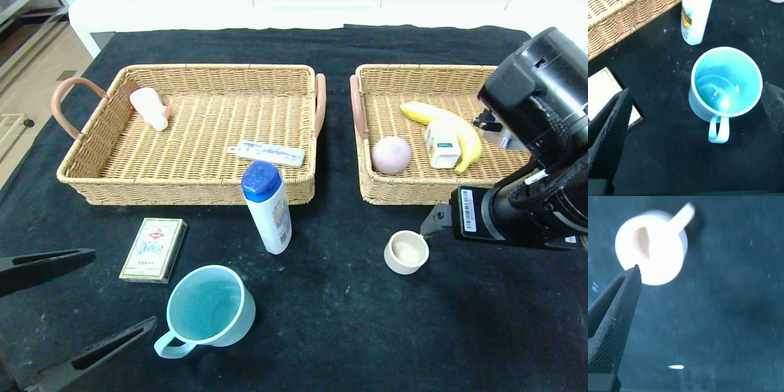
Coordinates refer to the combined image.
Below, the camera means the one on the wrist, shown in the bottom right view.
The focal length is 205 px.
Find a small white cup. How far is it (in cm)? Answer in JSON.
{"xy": [651, 246], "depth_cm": 19.7}
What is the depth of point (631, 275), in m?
0.12
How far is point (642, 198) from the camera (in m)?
0.18
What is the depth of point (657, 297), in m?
0.23
